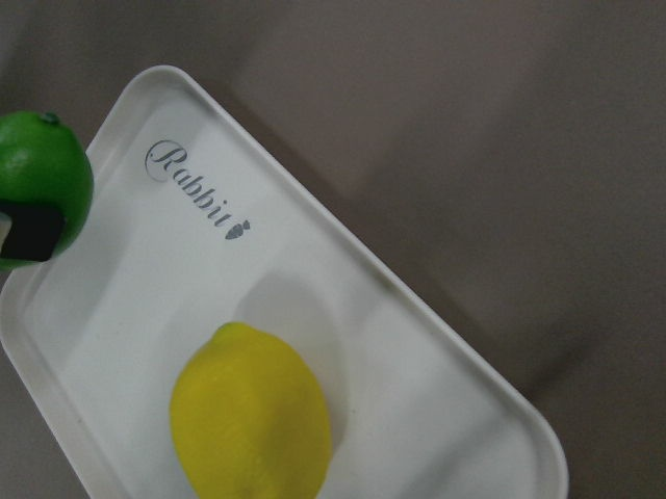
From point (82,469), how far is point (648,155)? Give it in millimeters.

340

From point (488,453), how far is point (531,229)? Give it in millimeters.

97

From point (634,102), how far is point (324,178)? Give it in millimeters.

137

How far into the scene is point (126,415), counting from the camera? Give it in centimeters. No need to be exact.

29

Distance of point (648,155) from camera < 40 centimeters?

yep

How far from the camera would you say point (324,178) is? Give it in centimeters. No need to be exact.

24

